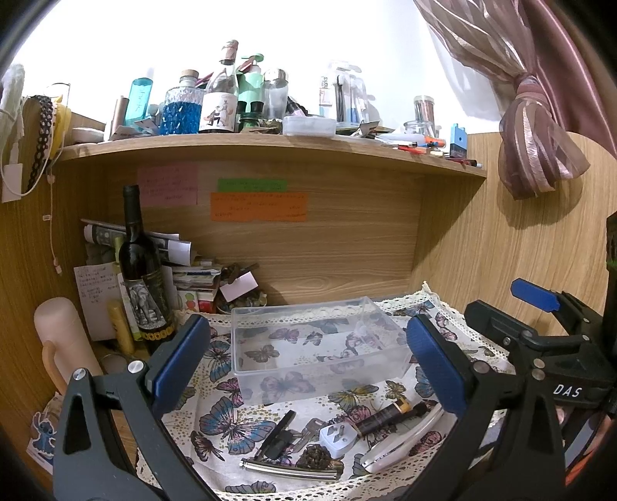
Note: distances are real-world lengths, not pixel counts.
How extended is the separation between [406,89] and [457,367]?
0.690m

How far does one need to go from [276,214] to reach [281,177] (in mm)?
81

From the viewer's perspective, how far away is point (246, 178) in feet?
1.517

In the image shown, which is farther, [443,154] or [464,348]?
[464,348]

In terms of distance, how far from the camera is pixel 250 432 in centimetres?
22.0

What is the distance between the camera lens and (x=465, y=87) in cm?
39.6

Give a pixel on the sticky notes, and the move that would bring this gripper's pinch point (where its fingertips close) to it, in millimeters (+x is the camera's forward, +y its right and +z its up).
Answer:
(258, 206), offset (356, -104, 124)

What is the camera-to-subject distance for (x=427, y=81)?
505mm

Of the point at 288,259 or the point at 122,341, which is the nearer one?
the point at 122,341

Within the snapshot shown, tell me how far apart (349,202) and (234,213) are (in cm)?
25.8

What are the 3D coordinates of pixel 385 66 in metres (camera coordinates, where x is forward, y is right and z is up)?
(0.474, 0.209, 0.492)

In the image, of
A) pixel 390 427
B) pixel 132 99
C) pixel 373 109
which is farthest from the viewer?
pixel 373 109

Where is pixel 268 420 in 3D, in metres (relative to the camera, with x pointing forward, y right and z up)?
(0.243, -0.051, -0.220)

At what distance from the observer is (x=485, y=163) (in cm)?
35.7

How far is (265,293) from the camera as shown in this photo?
542mm

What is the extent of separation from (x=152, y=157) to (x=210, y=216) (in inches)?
7.30

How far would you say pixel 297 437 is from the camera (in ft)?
0.717

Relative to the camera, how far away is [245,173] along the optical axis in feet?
1.505
